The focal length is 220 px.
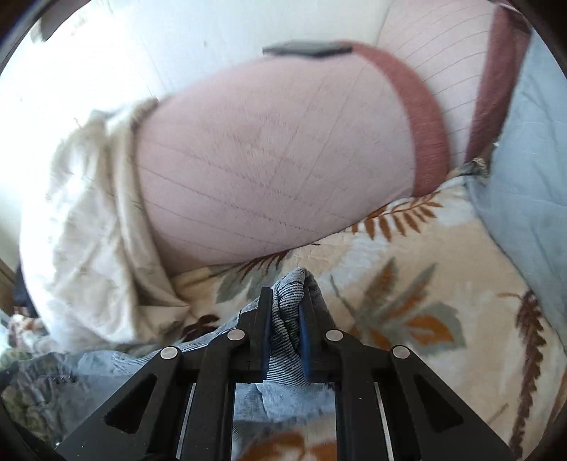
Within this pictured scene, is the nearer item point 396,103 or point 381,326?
point 381,326

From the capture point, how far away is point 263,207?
0.276 metres

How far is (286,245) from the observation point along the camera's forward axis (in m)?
0.302

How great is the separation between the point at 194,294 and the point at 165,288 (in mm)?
42

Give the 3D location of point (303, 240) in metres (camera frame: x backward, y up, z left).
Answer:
(-0.299, -0.005, -0.029)

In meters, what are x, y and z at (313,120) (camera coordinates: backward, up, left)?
(-0.243, 0.144, -0.039)

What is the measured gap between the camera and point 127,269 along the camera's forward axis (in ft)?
0.717

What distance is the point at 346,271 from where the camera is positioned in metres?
0.245

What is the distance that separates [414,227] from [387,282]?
0.090 meters

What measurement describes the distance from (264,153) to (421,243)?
0.225 metres

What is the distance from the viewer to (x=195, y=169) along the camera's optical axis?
246mm

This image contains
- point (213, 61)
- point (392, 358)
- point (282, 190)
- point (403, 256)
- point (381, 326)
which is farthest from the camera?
point (213, 61)

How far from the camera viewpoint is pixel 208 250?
292 mm

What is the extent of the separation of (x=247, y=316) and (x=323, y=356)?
3.9cm

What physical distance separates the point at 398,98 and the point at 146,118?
38.7cm

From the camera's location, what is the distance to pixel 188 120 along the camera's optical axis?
0.245 metres

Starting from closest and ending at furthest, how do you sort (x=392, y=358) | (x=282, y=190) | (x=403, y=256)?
(x=392, y=358) < (x=403, y=256) < (x=282, y=190)

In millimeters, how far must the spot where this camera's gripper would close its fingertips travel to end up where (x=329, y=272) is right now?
134

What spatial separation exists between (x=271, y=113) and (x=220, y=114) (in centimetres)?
6.6

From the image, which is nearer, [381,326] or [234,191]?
[381,326]

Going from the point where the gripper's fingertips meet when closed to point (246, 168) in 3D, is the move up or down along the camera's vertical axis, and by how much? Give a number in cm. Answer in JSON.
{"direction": "up", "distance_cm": 11.8}

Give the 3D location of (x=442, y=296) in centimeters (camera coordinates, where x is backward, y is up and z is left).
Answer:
(-18.6, -6.5, -17.6)

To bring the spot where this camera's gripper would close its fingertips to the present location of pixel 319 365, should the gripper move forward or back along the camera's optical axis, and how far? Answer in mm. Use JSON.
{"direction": "back", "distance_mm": 65}

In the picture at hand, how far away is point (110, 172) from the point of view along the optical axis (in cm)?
21.4

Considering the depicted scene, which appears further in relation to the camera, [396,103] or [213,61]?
[213,61]

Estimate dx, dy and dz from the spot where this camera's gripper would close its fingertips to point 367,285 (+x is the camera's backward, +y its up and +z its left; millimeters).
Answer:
(-95, -18, -93)

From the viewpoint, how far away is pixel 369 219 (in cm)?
28.3
